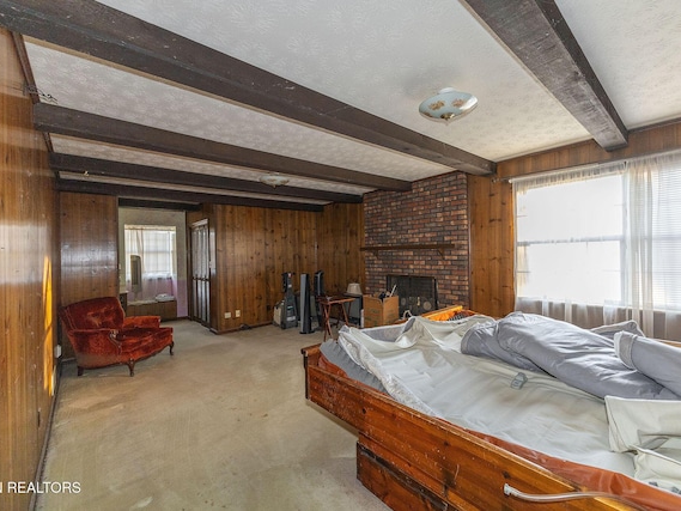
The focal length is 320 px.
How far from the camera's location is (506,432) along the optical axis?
122 centimetres

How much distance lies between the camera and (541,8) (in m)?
1.20

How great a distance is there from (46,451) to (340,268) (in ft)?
15.5

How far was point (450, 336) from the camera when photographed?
7.31 feet

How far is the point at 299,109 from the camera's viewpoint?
6.71 ft

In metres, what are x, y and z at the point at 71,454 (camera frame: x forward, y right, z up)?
(2.26, -1.84, -1.36)

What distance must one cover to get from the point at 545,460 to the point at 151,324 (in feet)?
15.5

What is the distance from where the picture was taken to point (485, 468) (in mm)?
1069

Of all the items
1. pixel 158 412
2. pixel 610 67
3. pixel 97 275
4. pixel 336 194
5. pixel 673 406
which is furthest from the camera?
pixel 336 194

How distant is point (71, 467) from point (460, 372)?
252 centimetres

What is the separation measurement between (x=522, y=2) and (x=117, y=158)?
3931mm

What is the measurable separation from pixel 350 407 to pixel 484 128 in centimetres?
254

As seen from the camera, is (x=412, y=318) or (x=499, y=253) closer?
(x=412, y=318)

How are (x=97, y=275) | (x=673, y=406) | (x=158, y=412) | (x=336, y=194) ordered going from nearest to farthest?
(x=673, y=406) < (x=158, y=412) < (x=97, y=275) < (x=336, y=194)

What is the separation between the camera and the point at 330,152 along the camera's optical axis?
343 centimetres

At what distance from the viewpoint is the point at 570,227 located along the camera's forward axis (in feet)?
10.5

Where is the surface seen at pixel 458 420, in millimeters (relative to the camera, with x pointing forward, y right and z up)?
(1301, 501, -693)

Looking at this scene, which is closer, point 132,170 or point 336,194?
point 132,170

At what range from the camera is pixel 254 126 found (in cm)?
271

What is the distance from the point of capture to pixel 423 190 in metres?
4.64

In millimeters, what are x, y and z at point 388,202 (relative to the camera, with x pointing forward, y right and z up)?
(5200, 811, 873)

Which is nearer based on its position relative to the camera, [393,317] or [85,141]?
[85,141]

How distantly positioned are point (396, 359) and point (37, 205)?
105 inches
